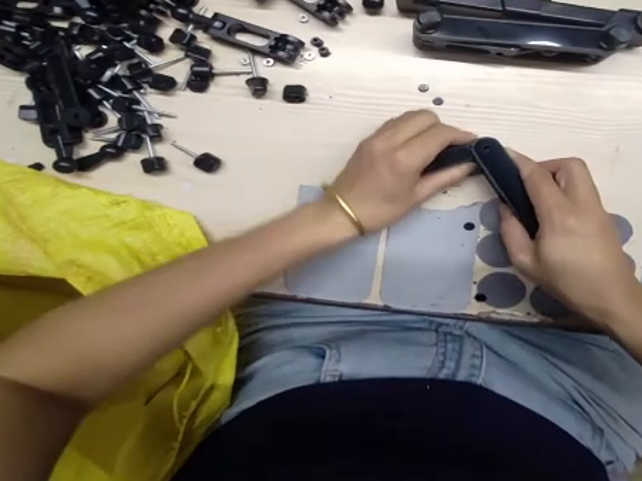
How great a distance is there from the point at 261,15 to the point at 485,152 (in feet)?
0.68

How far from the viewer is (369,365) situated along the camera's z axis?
33.7cm

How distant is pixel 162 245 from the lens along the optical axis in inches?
13.66

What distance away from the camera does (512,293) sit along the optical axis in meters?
0.33

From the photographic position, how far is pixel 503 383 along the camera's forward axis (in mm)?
329

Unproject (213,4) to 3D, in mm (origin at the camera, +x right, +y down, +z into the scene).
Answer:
(-80, -226, 296)

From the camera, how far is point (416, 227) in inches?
12.61

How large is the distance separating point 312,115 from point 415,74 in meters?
0.08

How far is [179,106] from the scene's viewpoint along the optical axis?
33.1 centimetres

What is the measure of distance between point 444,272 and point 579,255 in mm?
104

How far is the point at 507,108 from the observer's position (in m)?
0.28

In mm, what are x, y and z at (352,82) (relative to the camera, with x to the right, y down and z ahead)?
(23, -150, 298)

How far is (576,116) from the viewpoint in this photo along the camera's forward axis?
10.85 inches

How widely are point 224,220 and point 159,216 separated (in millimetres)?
45

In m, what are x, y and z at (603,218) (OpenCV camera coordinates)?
(0.163, -0.016, 0.241)

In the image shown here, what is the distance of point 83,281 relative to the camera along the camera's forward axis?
1.147 feet
